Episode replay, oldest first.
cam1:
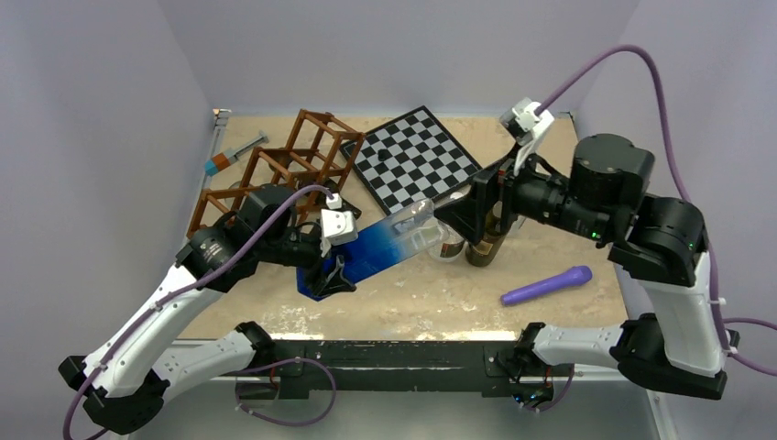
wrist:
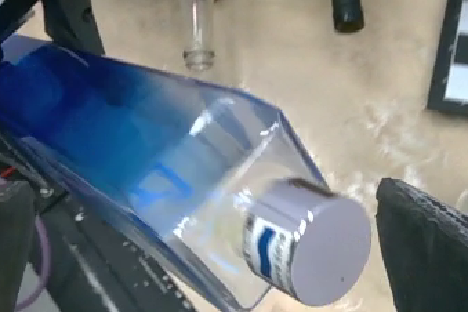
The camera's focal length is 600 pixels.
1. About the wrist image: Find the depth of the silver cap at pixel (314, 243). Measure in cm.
approximately 19.2cm
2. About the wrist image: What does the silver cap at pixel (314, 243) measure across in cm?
approximately 4.3cm
